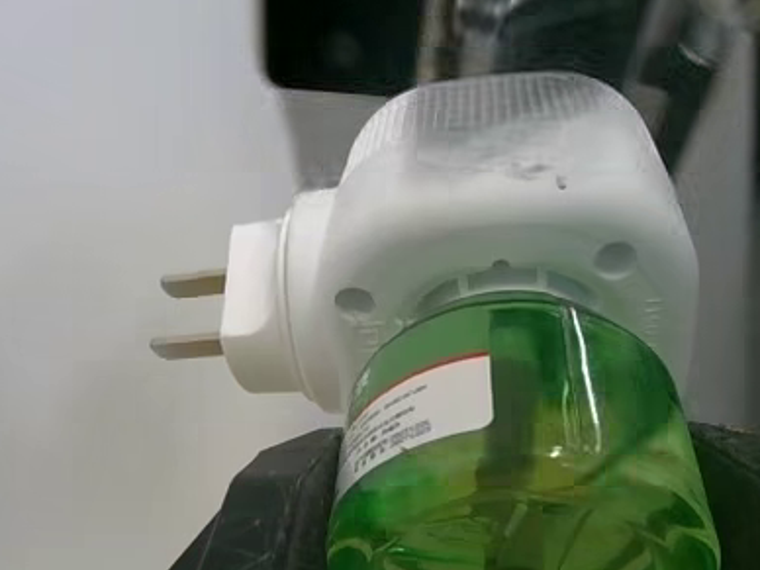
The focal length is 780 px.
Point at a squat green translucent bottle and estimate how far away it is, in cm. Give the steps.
Pixel: (520, 537)
Edges: (329, 539), (689, 443)
Apparent span = sqrt((689 - 329)^2 + (539 - 443)^2) = 373 px
Physical span ≈ 3.8 cm
Distance from the camera = focal length * physical span / apparent span = 780 * 3.8 / 373 = 7.9 cm
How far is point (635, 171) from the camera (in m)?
0.10
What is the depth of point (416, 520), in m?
0.07
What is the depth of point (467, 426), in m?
0.07
